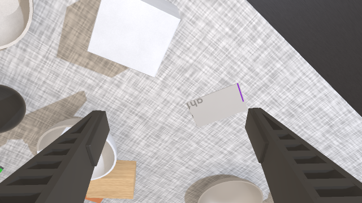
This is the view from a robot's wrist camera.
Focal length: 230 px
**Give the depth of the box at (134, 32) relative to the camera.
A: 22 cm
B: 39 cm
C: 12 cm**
A: 22 cm

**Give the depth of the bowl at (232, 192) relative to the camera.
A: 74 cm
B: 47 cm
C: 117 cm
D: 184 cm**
B: 47 cm

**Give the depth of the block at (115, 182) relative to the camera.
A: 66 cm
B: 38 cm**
B: 38 cm

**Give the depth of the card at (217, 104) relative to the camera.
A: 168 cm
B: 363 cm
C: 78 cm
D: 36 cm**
D: 36 cm

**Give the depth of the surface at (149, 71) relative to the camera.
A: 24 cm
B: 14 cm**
A: 24 cm

